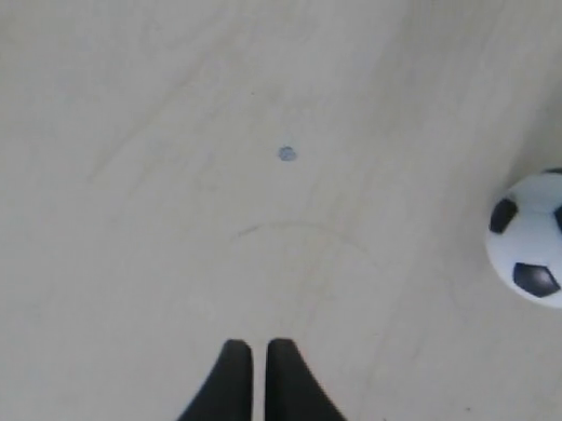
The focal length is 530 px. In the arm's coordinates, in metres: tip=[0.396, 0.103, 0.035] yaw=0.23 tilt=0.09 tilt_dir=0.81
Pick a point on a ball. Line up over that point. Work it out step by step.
Ball: at (550, 226)
Going straight down, the gripper lands at: (250, 303)
Gap right in the picture ≈ 0.067 m
Gap up in the picture ≈ 0.034 m
Picture right, in the arm's axes = (cos(yaw), sin(yaw)) = (cos(0.23), sin(0.23)) = (0.974, 0.228)
Picture up, in the arm's axes = (-sin(yaw), cos(yaw)) = (-0.228, 0.974)
Move = gap right × picture right + gap up × picture up = 0.067 × (0.974, 0.228) + 0.034 × (-0.228, 0.974) = (0.058, 0.048) m
Goal = tip + move = (0.396, 0.103) + (0.058, 0.048) = (0.454, 0.151) m
Length of the move = √(0.058² + 0.048²) = 0.075 m
Lined up to begin with (within 0.02 m)? 0.075 ≥ 0.02, so no
